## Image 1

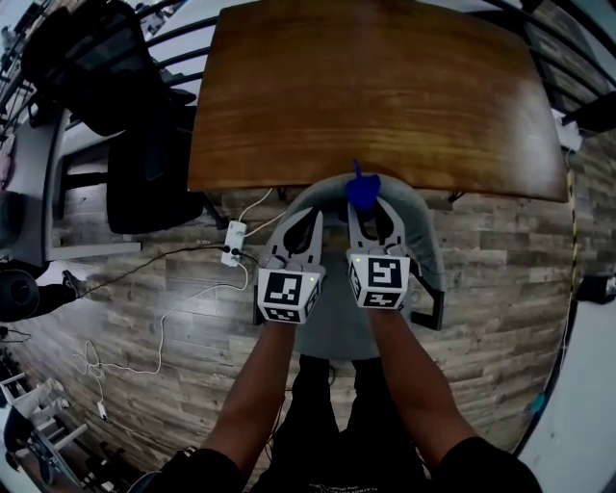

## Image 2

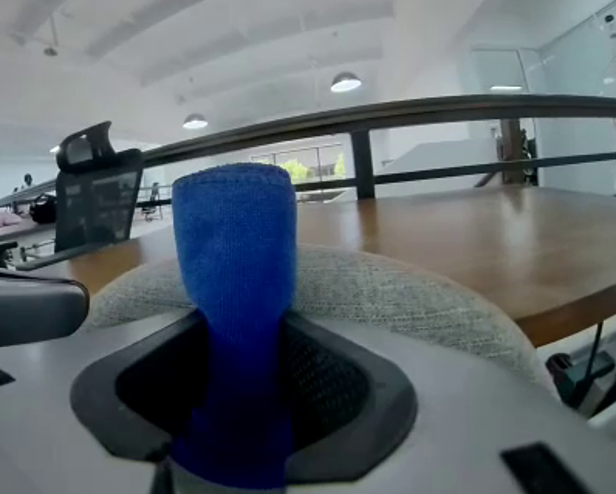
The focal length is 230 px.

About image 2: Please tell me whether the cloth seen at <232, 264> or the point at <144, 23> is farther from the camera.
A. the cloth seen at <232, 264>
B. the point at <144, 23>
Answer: B.
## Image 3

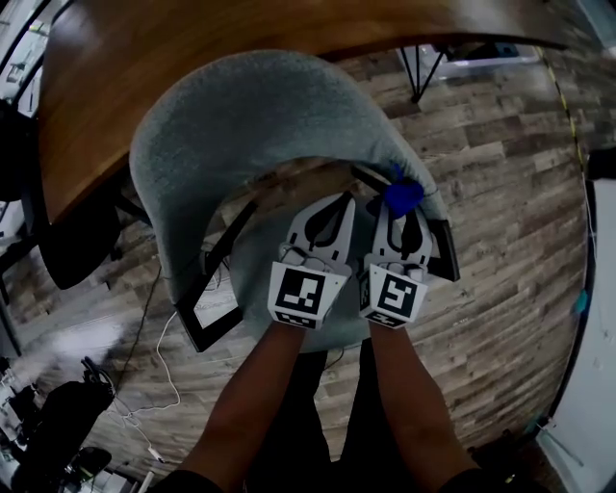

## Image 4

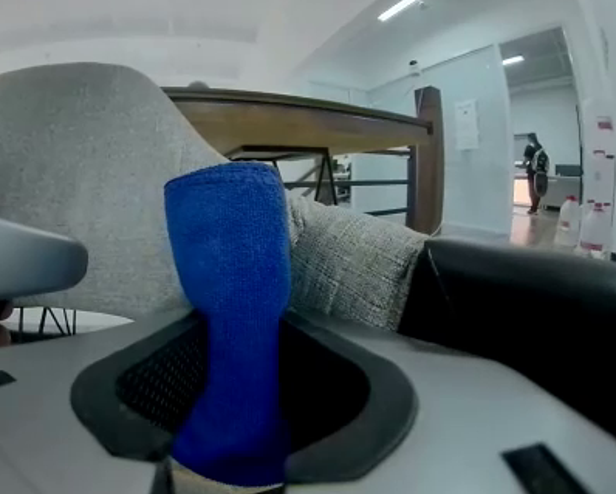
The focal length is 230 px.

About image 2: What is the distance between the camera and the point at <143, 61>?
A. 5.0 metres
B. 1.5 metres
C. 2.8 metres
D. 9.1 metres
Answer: C.
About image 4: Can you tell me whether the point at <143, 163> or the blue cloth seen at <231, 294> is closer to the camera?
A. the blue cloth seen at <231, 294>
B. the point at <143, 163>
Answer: A.
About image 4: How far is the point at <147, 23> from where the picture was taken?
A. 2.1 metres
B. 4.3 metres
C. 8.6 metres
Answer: A.
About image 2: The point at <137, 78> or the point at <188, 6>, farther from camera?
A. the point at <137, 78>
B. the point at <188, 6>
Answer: A.
